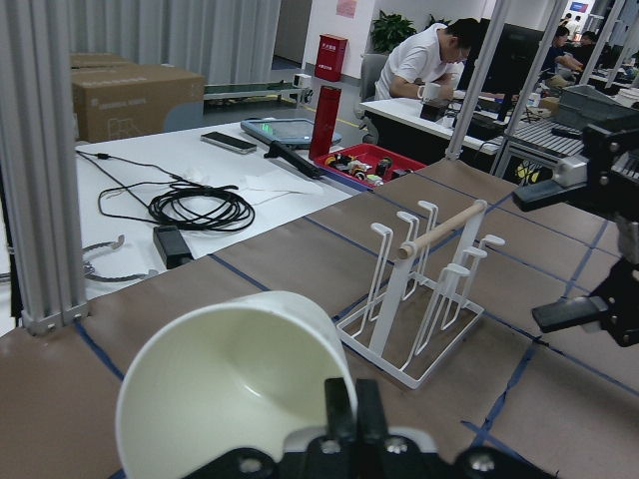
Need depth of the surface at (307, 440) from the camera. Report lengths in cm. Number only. 13.8
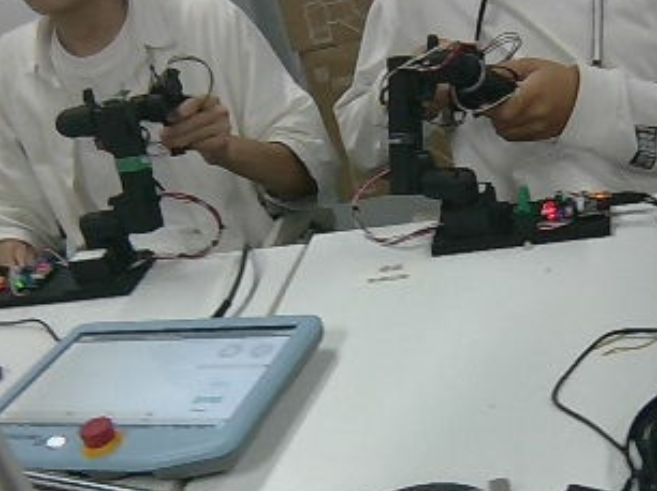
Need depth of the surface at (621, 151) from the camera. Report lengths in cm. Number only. 126.3
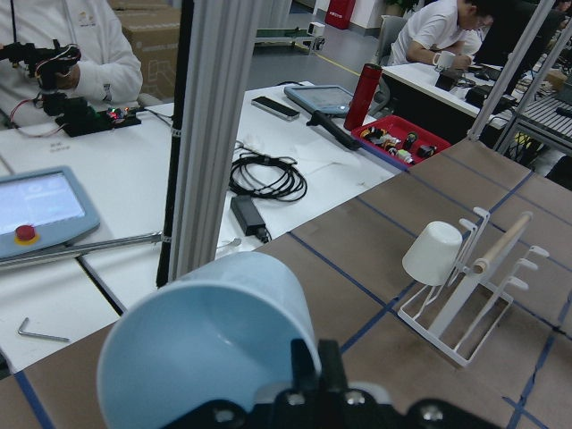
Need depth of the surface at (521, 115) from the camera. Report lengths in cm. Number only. 187.1
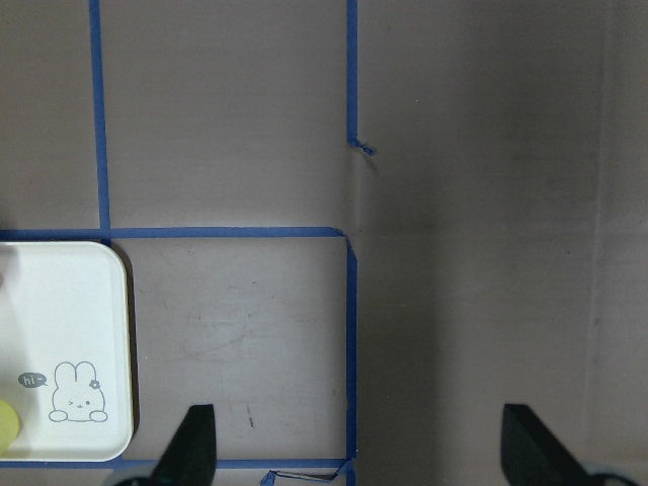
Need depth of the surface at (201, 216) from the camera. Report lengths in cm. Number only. 45.8
